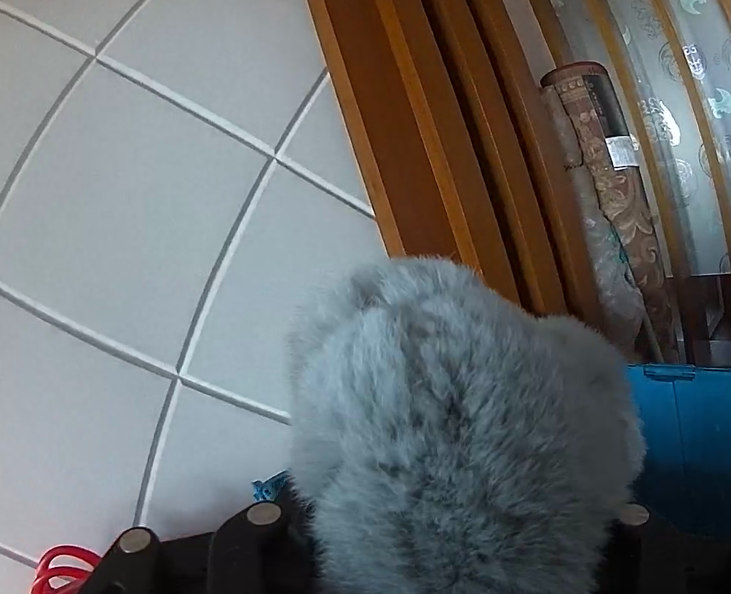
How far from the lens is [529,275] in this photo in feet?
2.93

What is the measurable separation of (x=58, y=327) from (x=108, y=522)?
0.33 meters

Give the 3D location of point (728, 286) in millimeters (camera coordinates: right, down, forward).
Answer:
(1134, -46, 1071)

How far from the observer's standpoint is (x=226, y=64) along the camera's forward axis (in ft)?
2.44

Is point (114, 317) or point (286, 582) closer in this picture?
point (286, 582)

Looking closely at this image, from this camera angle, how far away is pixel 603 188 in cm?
106.7

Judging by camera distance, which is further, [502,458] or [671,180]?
[671,180]

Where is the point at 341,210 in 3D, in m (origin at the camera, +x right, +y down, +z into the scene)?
(-0.049, -0.167, 0.853)

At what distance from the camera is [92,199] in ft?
2.08

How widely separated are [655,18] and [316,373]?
151.4 centimetres

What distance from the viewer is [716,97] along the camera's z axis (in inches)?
36.02

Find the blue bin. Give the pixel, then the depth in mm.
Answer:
(729, 441), 333 mm

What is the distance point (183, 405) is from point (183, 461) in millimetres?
98

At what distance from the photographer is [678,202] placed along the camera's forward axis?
3.759ft

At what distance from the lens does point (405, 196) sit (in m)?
0.79

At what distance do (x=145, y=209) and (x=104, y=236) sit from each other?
0.09 m

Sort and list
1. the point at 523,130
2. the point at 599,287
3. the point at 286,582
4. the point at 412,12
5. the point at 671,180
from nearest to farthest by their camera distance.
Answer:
the point at 286,582 < the point at 412,12 < the point at 523,130 < the point at 599,287 < the point at 671,180

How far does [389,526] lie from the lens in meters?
0.07
